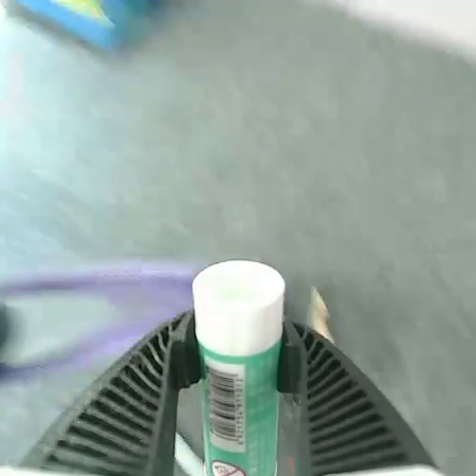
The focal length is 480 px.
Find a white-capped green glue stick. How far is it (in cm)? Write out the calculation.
Pixel: (236, 365)
Opposite edges: (202, 383), (277, 383)
Span in pixels = 277 − 202 = 75 px
Actual span ≈ 1.9 cm
Distance = focal length × actual span ÷ span in pixels = 480 × 1.9 ÷ 75 = 12.2 cm
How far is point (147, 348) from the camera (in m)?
0.113
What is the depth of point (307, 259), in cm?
39.2
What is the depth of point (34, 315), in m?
0.401
